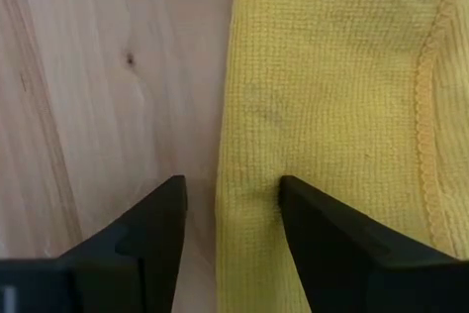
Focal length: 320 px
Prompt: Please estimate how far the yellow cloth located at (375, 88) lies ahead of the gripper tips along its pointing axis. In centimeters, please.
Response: The yellow cloth located at (375, 88) is 1.2 centimeters ahead.

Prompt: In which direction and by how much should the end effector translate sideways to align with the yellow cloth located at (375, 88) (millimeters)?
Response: My estimate is 45 millimeters right.

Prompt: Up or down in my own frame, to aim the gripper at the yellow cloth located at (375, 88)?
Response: To aim directly at the yellow cloth located at (375, 88), the end effector must shift, in its own frame, up.

